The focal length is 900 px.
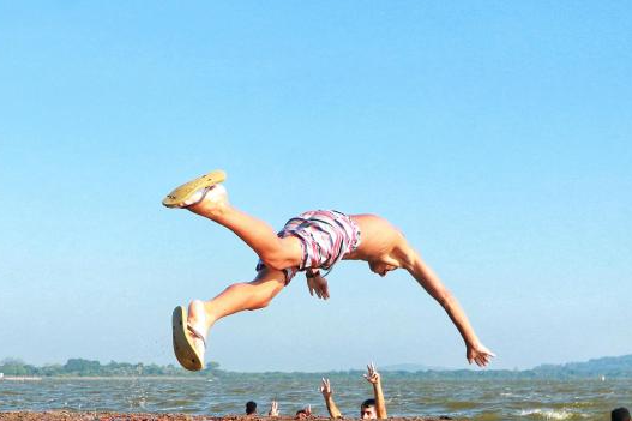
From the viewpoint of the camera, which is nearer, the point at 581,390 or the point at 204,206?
the point at 204,206

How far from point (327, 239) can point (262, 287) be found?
76 cm

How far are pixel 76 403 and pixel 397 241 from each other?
31.5 m

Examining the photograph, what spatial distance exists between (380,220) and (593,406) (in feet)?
99.8

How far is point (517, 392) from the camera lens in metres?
60.0

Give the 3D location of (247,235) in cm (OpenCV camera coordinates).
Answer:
(-56, 21, 728)

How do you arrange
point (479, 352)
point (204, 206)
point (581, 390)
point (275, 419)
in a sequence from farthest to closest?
point (581, 390)
point (275, 419)
point (479, 352)
point (204, 206)

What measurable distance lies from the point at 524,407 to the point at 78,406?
57.1ft

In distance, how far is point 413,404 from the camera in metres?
35.8

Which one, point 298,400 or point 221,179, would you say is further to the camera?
point 298,400

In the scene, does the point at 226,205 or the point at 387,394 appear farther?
the point at 387,394

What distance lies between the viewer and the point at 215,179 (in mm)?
7097

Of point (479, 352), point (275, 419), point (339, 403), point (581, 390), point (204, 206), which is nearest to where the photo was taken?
point (204, 206)

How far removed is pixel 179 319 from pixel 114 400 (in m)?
35.4

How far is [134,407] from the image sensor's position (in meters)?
31.9

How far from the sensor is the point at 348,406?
3531 cm

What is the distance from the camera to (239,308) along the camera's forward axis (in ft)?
25.3

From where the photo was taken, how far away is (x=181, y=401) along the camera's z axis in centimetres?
3682

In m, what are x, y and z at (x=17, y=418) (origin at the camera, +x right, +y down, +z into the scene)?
(-5.08, 3.53, 15.14)

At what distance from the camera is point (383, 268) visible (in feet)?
30.2

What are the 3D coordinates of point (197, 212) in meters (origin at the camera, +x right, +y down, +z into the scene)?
(-0.93, 0.02, 7.01)

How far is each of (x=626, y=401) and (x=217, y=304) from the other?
37.4 metres

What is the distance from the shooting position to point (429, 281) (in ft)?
31.1
